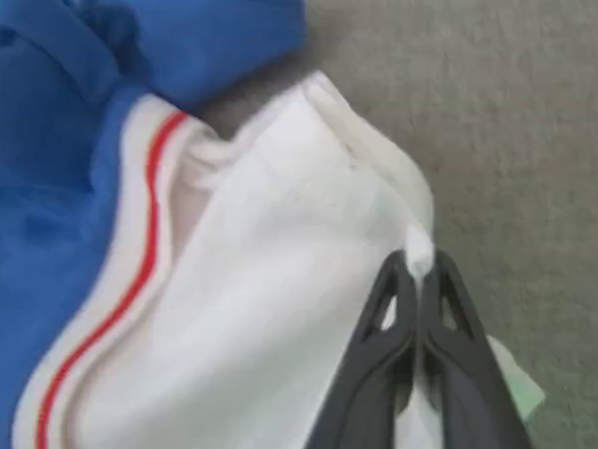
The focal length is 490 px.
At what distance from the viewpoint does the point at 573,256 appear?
0.121 m

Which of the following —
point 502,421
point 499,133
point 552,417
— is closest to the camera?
point 502,421

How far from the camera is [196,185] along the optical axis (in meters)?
0.156

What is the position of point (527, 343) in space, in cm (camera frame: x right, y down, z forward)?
(5.8, 3.1, 12.0)

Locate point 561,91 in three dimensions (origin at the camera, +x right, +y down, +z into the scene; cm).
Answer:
(7.7, -4.0, 13.5)

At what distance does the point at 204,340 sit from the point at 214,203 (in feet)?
0.120

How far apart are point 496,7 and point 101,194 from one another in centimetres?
13.5

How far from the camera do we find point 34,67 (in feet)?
0.491

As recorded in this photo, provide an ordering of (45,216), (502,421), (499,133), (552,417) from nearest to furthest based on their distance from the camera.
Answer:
(502,421) → (552,417) → (499,133) → (45,216)

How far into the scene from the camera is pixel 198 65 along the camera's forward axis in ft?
0.514

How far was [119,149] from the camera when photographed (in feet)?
0.514

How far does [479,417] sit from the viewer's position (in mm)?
64

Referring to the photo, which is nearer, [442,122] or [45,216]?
[442,122]

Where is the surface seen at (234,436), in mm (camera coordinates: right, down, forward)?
(-15, 53, 134)

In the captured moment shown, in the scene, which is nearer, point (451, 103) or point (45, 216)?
point (451, 103)

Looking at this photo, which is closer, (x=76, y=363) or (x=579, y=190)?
(x=579, y=190)

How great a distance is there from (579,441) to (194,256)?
0.110 meters

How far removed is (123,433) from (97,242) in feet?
0.177

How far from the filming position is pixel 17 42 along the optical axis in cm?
14.6

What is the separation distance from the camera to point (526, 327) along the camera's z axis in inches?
4.77

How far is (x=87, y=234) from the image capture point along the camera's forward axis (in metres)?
0.163

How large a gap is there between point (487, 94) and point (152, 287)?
0.111 meters
